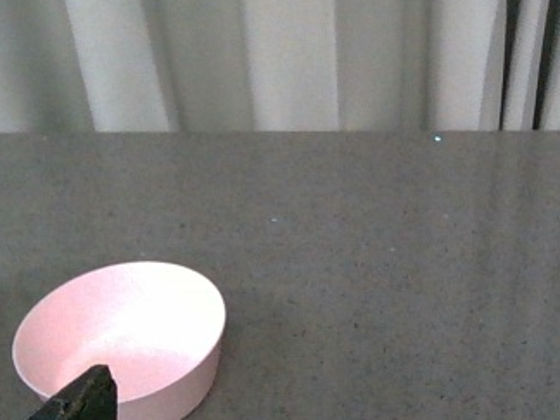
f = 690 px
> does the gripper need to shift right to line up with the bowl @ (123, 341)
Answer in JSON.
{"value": false}
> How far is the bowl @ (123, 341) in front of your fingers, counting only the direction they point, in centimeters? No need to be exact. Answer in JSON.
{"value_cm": 27}
